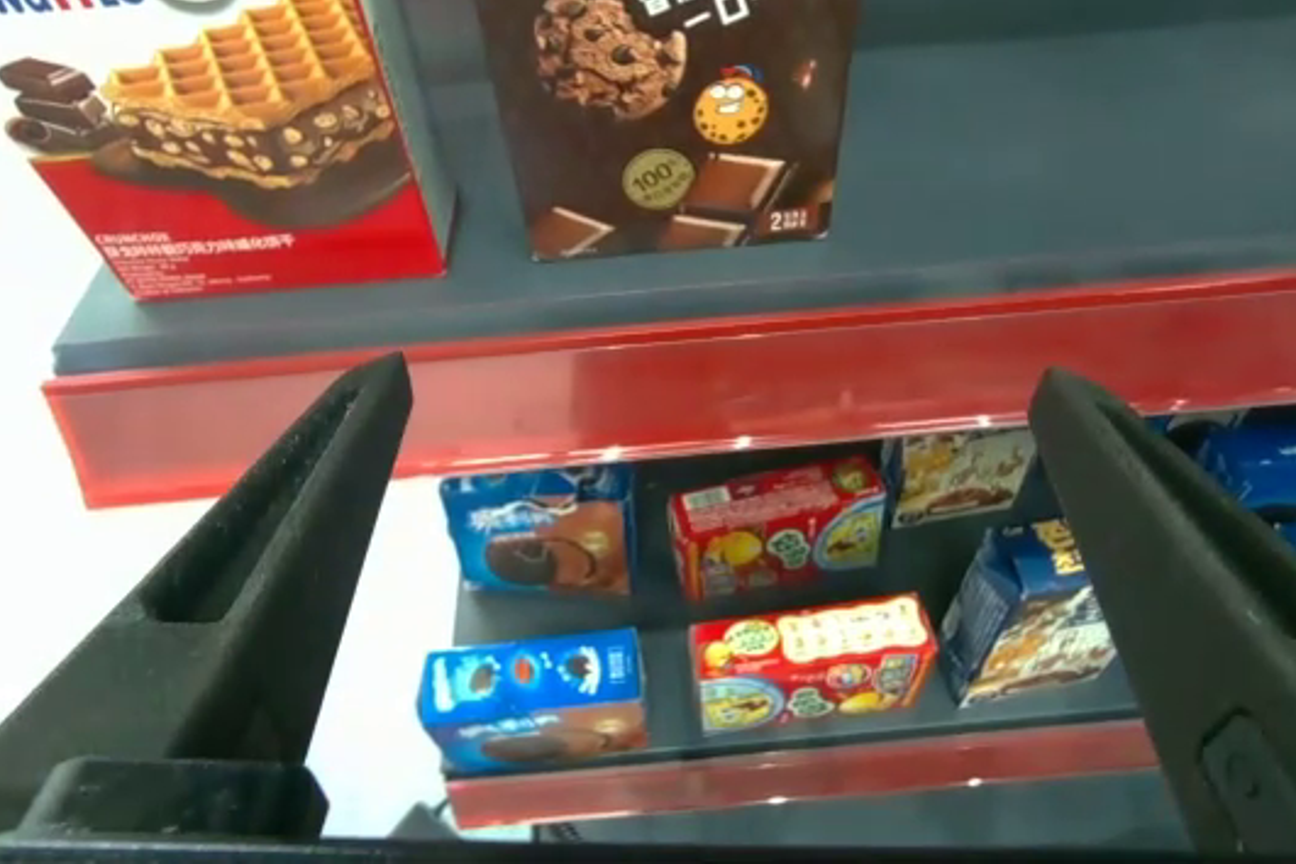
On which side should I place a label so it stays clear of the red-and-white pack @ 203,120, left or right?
right

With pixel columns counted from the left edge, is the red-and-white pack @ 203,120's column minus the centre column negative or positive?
negative

